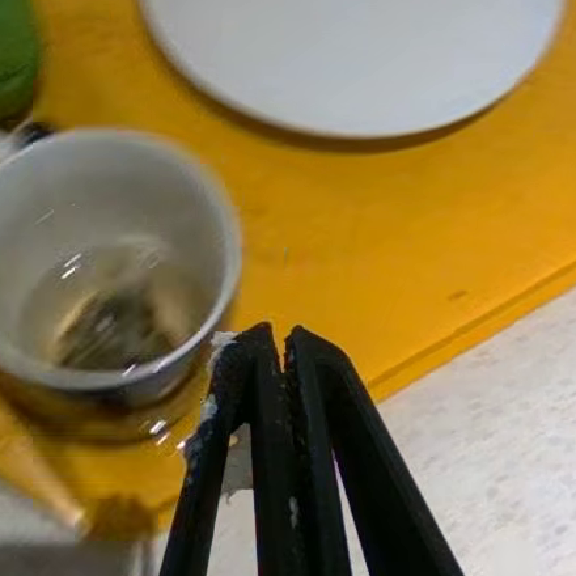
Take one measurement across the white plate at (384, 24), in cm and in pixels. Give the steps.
Real size ~ 20.0 cm
Edge pixels: (148, 24), (555, 24)
Size in pixels = 555 - 148 = 407 px
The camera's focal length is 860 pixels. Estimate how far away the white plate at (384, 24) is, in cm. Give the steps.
Distance from the camera = focal length * real size / size in pixels = 860 * 20.0 / 407 = 42.3 cm
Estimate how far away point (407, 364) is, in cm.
35.8
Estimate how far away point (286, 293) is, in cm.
37.4
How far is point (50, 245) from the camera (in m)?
0.357
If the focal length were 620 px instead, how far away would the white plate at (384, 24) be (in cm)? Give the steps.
Distance from the camera = focal length * real size / size in pixels = 620 * 20.0 / 407 = 30.5 cm
